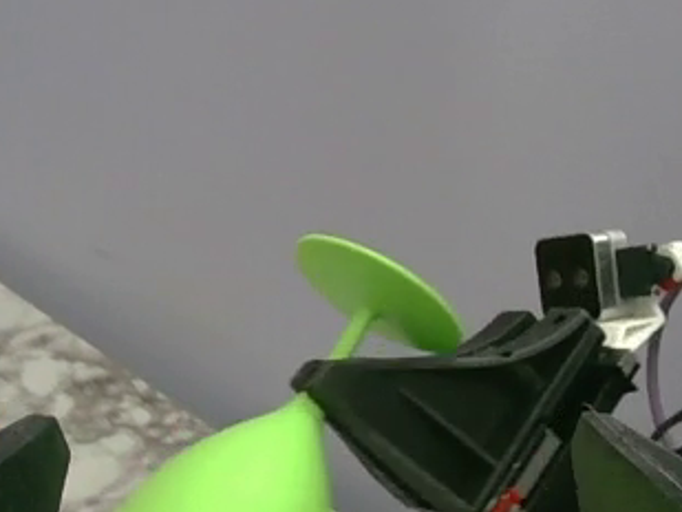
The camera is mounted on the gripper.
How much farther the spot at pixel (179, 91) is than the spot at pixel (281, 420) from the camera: 477 millimetres.
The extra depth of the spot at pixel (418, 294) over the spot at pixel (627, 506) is 190 millimetres.
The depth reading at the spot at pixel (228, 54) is 755 millimetres.
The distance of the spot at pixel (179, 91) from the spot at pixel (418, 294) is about 529 millimetres.
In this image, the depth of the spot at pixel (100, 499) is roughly 719 millimetres.
